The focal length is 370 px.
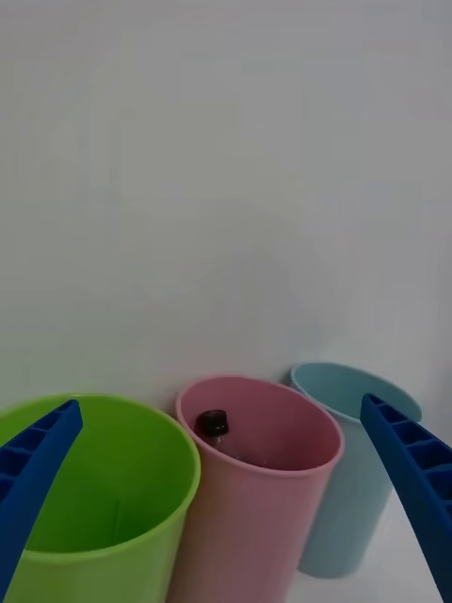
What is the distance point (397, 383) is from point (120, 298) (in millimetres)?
599

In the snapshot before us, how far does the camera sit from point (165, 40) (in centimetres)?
29.4

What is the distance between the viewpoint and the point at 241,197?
1.231 feet

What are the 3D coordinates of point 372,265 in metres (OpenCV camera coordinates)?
(0.218, -0.056, 0.544)

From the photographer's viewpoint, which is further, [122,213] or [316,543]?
[316,543]

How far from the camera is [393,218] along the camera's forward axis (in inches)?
21.14

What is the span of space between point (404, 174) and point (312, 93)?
0.698ft

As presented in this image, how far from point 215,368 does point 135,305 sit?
0.13 m

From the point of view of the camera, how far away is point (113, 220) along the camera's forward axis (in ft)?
1.01

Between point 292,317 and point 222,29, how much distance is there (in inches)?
12.30

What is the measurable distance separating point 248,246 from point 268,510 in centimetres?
25.1

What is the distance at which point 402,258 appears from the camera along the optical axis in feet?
1.93

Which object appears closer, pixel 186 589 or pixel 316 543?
pixel 186 589

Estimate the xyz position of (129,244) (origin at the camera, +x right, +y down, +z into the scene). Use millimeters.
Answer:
(-83, -51, 321)

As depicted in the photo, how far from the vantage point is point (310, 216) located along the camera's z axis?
0.44 metres

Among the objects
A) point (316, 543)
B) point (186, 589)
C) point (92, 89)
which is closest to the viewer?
point (92, 89)

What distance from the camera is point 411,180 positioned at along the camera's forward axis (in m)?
0.54

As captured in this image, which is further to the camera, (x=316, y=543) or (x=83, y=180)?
(x=316, y=543)

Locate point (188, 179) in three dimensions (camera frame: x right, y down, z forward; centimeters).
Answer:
(-3.3, -11.3, 33.6)

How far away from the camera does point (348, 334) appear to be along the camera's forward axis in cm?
56.4

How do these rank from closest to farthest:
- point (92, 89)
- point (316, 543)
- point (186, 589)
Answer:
point (92, 89) → point (186, 589) → point (316, 543)

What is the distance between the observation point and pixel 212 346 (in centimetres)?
41.2

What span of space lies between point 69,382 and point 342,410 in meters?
0.38
